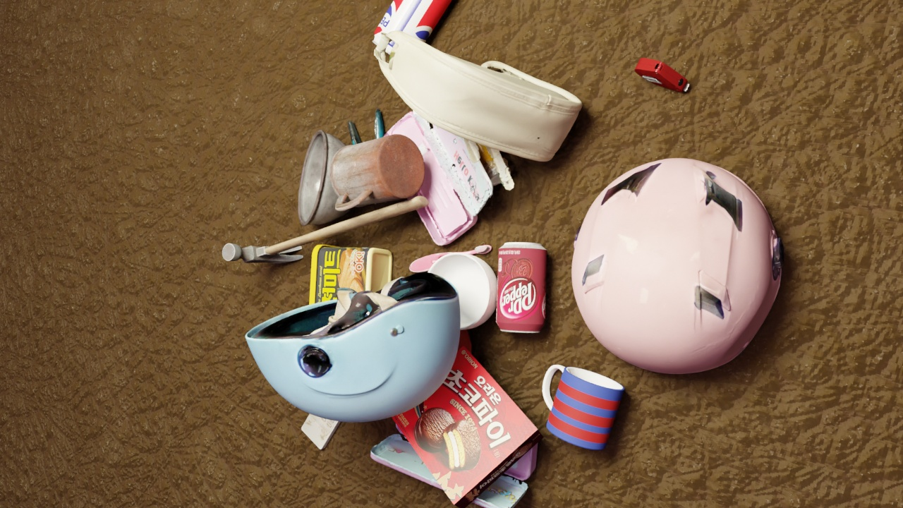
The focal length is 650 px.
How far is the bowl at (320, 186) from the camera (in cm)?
98.1
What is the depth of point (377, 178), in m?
0.84
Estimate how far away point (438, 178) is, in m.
0.89
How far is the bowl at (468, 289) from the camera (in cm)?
88.5
